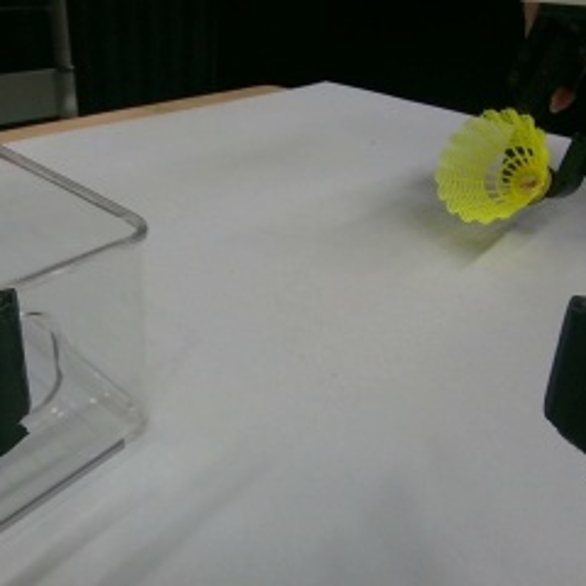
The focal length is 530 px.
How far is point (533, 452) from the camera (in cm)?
19.1
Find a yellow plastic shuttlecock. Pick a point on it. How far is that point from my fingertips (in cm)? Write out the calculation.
Where the fingertips would meet: pixel (285, 323), depth: about 11.2 cm
Yellow plastic shuttlecock: pixel (494, 167), depth: about 30.6 cm
Ahead = object depth - fingertip depth = 30.6 - 11.2 = 19.4 cm
Right of the fingertips: about 14.1 cm
Down from the fingertips: about -7.9 cm
Straight-line distance = sqrt(ahead^2 + right^2 + down^2) = sqrt(19.4^2 + 14.1^2 + (-7.9)^2) = 25.3 cm
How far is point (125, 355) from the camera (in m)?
0.161
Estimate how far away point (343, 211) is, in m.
0.358
